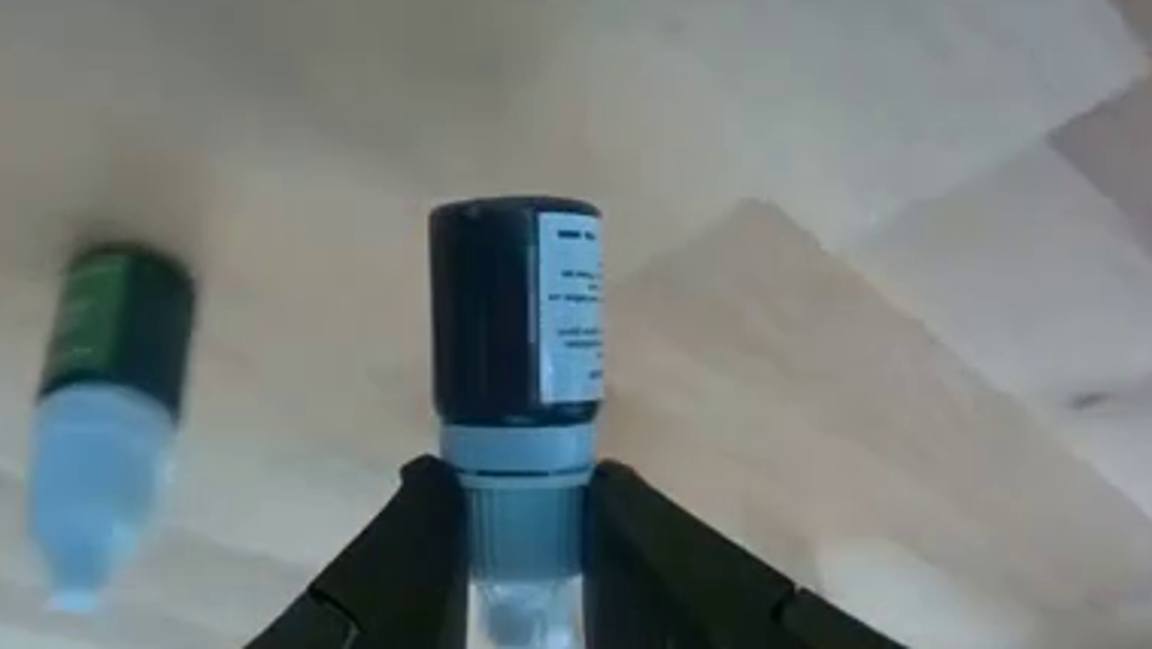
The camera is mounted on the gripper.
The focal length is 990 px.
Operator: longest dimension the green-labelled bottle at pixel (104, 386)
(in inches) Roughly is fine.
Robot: My estimate is 2 inches.
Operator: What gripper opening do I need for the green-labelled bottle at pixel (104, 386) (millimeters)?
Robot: 17 millimeters, roughly.
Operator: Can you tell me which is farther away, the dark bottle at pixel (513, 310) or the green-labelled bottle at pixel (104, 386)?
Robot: The green-labelled bottle, by depth.
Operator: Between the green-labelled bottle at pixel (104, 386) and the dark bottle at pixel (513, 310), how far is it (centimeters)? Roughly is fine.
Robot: I'd say 6 centimeters.
